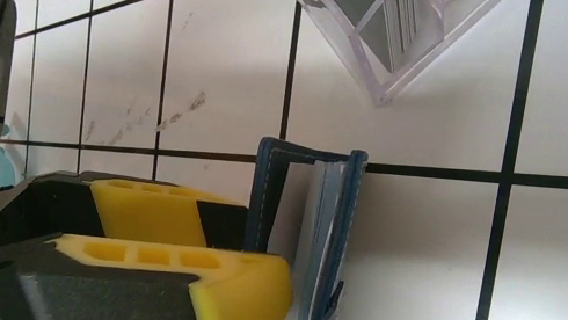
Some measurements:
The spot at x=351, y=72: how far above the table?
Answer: 0.0 cm
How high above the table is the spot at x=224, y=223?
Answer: 4.6 cm
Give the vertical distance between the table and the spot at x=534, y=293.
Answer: 0.0 cm
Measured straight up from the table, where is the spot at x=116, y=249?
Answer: 11.2 cm
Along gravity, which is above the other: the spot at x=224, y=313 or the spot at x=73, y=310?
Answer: The spot at x=73, y=310
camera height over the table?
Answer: 17.5 cm
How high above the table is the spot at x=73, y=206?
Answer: 9.2 cm
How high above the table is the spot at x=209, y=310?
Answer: 10.5 cm
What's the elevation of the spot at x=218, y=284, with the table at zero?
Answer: 10.2 cm
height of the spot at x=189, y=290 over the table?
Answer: 10.9 cm
